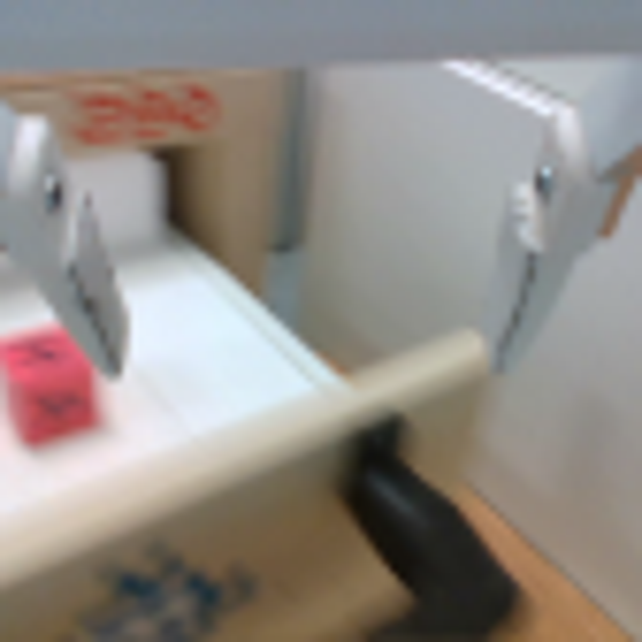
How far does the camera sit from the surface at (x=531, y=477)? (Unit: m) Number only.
0.464

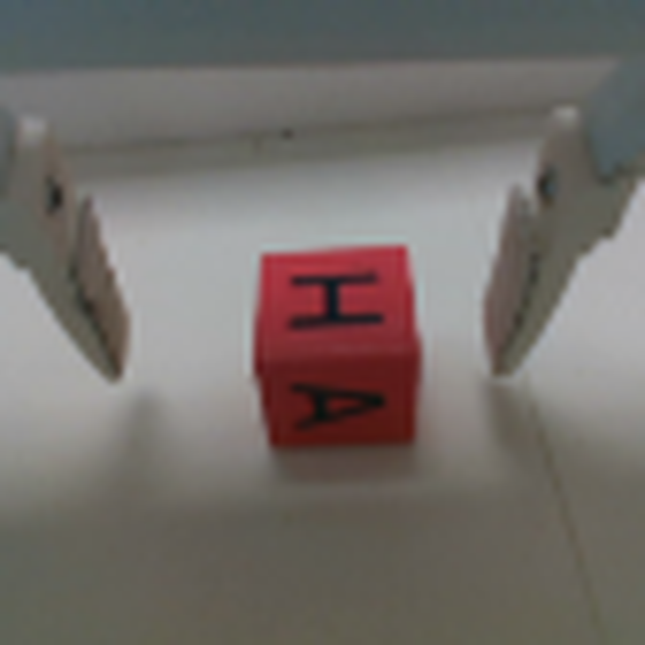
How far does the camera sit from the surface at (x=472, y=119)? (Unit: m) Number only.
0.269

